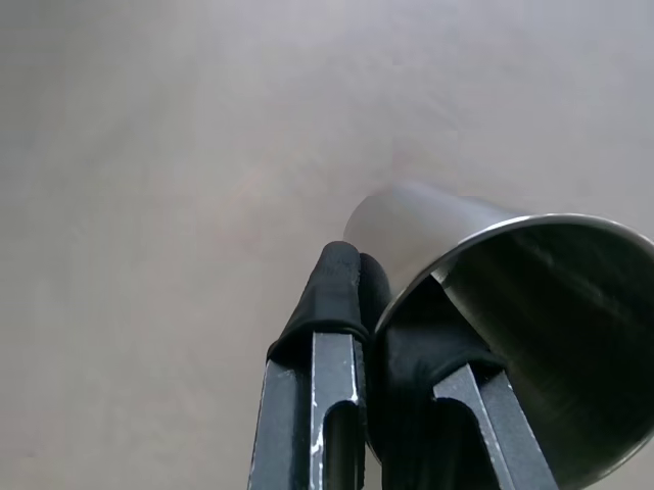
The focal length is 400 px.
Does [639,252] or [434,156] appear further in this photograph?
[434,156]

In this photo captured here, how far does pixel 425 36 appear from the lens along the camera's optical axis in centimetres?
18.3

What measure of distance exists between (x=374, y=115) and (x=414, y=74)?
0.027m

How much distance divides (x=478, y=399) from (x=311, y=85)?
6.15 inches

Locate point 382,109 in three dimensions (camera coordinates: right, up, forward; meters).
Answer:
(0.028, 0.059, 0.178)

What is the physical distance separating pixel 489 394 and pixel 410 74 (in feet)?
0.519

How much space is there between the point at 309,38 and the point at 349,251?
0.135 meters

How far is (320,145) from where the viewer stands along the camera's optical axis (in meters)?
0.176

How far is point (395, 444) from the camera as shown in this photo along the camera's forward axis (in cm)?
6.1

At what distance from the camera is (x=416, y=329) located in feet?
0.209

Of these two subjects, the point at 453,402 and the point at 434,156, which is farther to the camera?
the point at 434,156

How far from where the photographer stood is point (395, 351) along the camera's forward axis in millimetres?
62

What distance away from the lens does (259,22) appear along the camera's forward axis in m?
0.182

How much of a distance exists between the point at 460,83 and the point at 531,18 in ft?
0.157

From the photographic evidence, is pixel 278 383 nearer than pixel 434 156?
Yes

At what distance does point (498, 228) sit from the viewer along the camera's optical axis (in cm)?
6.5

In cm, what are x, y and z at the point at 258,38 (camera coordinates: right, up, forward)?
(-2.8, 9.2, 18.1)

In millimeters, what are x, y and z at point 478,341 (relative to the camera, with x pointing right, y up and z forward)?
(24, -15, 62)

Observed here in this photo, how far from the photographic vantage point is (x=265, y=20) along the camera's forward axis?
18.2cm

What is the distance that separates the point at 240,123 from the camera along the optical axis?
0.580ft

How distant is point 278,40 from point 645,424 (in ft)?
0.600
